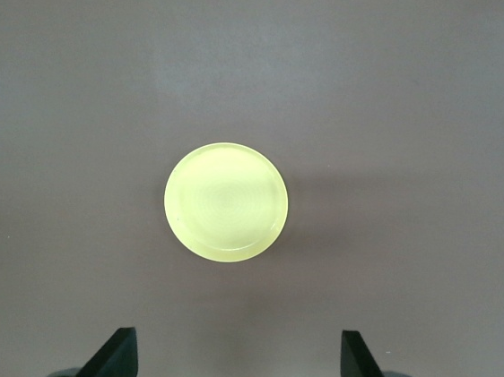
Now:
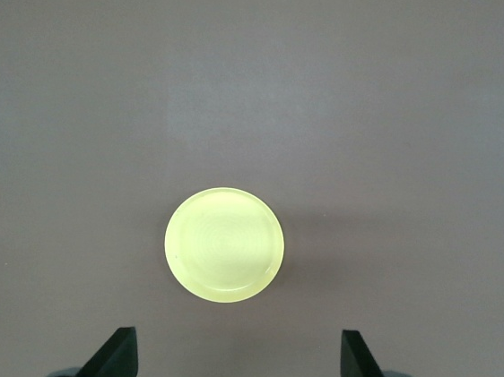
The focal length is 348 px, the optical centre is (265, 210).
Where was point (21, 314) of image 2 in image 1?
[30, 285]
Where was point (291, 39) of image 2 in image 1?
out of view
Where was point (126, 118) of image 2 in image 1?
[111, 75]
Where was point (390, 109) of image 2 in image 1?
[395, 45]
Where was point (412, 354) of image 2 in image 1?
[425, 303]
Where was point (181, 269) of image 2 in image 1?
[184, 231]
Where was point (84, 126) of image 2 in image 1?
[69, 87]
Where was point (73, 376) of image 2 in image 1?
on the gripper
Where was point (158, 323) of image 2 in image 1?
[166, 286]
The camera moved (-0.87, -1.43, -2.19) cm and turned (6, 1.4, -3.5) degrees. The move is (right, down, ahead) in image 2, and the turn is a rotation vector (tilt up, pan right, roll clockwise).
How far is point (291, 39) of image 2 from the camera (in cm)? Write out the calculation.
Same point in image 1: out of view, so can't triangulate
Estimated depth ≈ 50.8 cm
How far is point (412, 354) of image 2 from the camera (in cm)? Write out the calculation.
Same point in image 1: (425, 303)
Lens distortion: small
With the camera's turn undone = (425, 303) rotated by (-6, -1.4, 3.5) degrees = (413, 352)
Disparity in y = 352 - 354 = -2 px, too small to triangulate
Estimated depth ≈ 59.2 cm
